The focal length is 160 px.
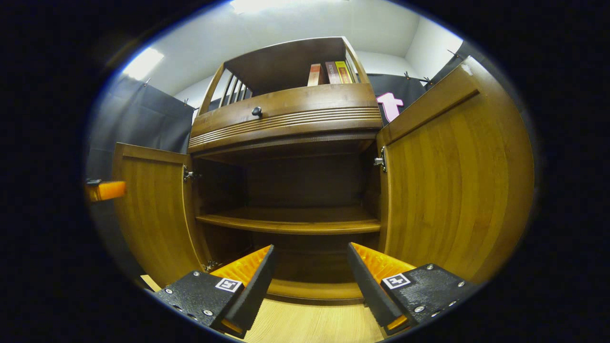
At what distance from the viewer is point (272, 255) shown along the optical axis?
0.130m

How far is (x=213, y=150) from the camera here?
1.342ft

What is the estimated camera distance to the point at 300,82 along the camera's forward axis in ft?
2.600

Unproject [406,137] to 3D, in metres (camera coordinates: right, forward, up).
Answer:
(0.158, 0.194, 0.061)

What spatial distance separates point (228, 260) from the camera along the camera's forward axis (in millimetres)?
531

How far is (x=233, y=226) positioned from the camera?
388 millimetres

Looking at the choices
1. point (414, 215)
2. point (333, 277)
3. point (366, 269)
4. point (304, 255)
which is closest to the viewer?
point (366, 269)

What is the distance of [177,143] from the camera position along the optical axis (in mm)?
1016

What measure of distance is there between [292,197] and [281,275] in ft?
1.446

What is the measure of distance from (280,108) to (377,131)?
0.822 ft

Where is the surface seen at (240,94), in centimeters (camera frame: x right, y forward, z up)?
(-42.4, 82.7, 58.3)

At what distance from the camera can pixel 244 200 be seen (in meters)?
0.774

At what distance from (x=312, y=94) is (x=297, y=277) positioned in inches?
29.23

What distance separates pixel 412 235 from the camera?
0.171 meters

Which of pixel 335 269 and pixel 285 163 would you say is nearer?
pixel 335 269

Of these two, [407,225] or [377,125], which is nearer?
[407,225]

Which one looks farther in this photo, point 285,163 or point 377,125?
point 285,163

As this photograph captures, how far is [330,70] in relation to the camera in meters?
0.517

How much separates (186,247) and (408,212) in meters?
0.625

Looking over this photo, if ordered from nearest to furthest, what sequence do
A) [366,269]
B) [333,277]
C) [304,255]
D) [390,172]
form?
[366,269]
[390,172]
[333,277]
[304,255]

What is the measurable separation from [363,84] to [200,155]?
55.5 cm

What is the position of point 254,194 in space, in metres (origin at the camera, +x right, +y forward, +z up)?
(-0.274, 0.788, -0.143)

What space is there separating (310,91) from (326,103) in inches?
2.61
